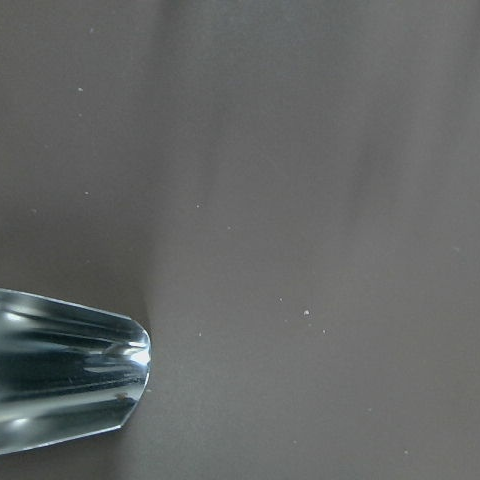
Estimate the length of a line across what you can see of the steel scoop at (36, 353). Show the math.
Actual size: about 9.0 cm
Endpoints: (36, 295), (36, 446)
Apparent size = 446 - 295 = 151 px
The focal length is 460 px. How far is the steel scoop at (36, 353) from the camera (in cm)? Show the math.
Distance from the camera = focal length * actual size / apparent size = 460 * 9.0 / 151 = 27.4 cm
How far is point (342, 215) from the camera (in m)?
0.305
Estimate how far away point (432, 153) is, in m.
0.308
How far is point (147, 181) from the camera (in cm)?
29.4
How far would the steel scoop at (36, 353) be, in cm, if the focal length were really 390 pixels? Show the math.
Distance from the camera = focal length * actual size / apparent size = 390 * 9.0 / 151 = 23.2 cm
